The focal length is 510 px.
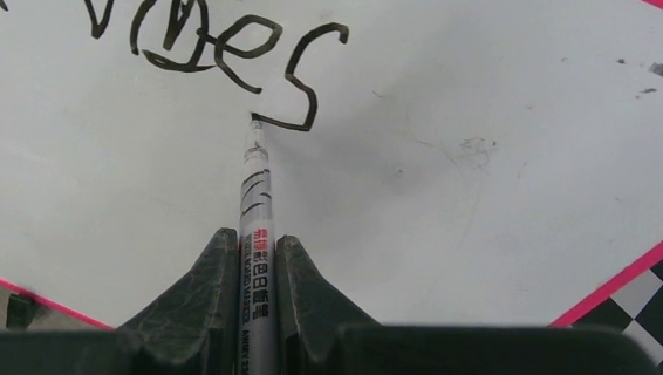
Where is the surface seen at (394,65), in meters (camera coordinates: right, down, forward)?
(0.020, -0.040, 0.170)

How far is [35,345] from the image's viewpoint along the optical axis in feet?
0.104

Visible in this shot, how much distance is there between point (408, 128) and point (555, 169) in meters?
0.053

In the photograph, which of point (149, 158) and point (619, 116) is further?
point (149, 158)

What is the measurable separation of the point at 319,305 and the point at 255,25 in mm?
112

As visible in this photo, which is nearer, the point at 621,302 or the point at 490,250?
the point at 490,250

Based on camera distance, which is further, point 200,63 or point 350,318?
point 200,63

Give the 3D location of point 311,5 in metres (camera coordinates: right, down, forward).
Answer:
(-0.007, -0.058, 0.162)

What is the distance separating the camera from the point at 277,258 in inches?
4.96

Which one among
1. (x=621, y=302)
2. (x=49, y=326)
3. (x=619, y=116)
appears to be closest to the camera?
(x=619, y=116)

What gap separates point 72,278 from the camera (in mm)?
290

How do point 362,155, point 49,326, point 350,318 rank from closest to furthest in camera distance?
point 350,318 < point 362,155 < point 49,326

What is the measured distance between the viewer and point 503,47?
16.1cm

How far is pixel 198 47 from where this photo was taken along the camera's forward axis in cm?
17.8

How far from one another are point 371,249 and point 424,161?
0.173 ft

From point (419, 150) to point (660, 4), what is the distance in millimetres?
80

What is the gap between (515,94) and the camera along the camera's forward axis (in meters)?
0.171

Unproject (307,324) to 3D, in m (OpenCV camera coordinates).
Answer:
(-0.004, 0.022, 0.082)

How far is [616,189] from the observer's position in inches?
7.42

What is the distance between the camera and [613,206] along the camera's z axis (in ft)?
0.633

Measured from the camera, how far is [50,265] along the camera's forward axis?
0.285 m

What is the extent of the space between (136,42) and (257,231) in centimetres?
9.5

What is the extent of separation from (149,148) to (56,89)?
0.045m
